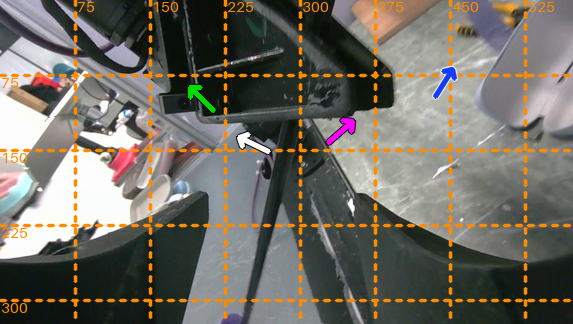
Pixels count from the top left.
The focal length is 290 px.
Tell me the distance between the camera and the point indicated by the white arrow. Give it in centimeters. 81.3
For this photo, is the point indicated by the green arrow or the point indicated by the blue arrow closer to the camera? point indicated by the green arrow
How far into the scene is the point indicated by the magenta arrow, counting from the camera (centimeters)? 55.2
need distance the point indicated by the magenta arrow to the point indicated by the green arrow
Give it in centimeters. 43.6
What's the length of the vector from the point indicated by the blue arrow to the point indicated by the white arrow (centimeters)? 53.8
